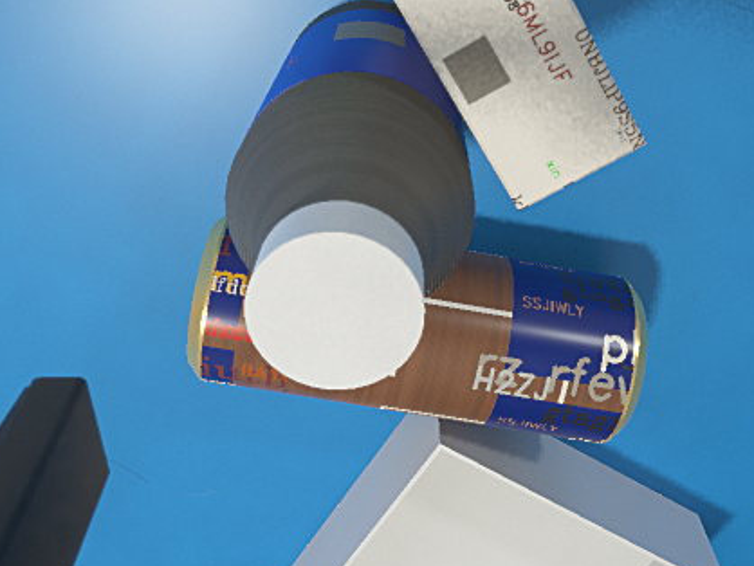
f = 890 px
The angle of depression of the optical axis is 62°.
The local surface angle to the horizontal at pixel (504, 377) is 7°.
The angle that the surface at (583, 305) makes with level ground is 64°.
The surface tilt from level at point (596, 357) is 30°.
